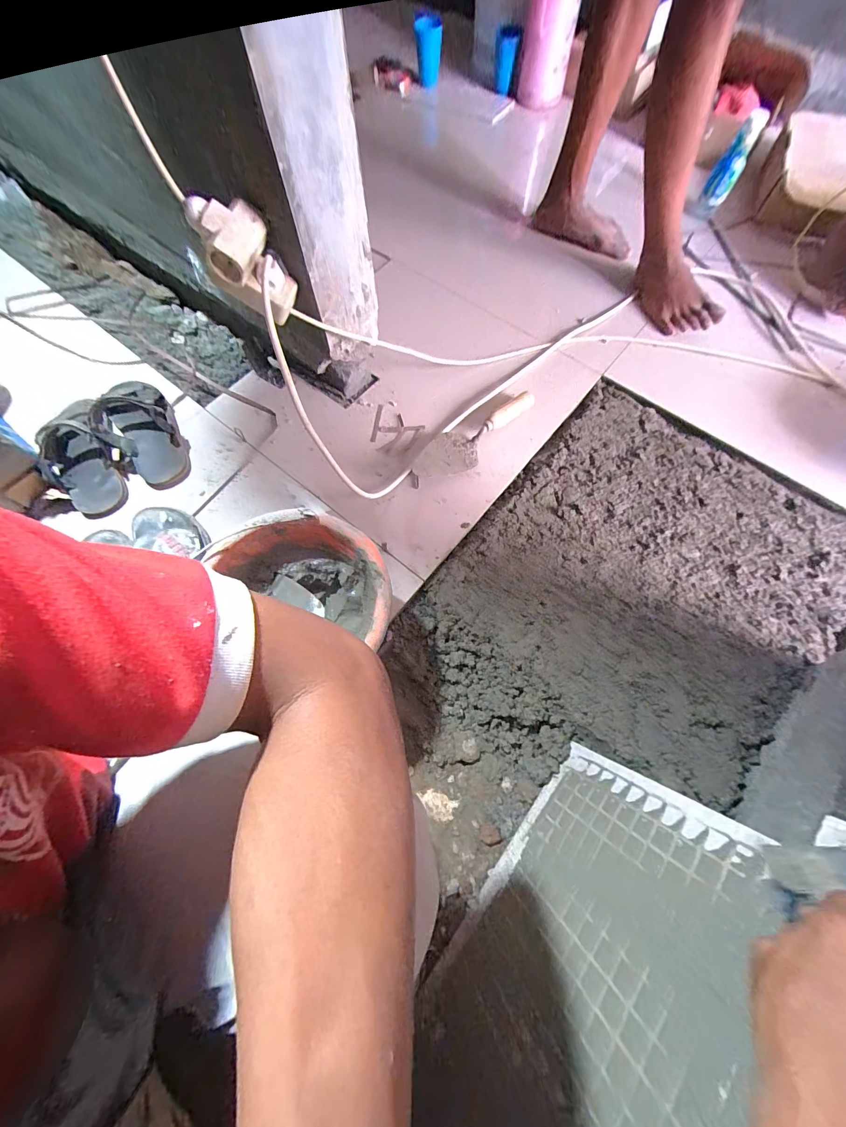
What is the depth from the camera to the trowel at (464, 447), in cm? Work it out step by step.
Edge pixels: (412, 472), (534, 403)
Physical span across the line of sight ~ 27.5 cm
Apparent span = sqrt((534 - 412)**2 + (472 - 403)**2) = 140 px
Focal length ~ 370 px
Distance = focal length * physical span / apparent span = 370 * 27.5 / 140 = 72.7 cm
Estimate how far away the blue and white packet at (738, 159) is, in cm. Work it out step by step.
Edge pixels: (765, 109), (703, 210)
Physical span across the line of sight ~ 27.0 cm
Apparent span = sqrt((765 - 703)**2 + (210 - 109)**2) = 119 px
Distance = focal length * physical span / apparent span = 370 * 27.0 / 119 = 83.9 cm
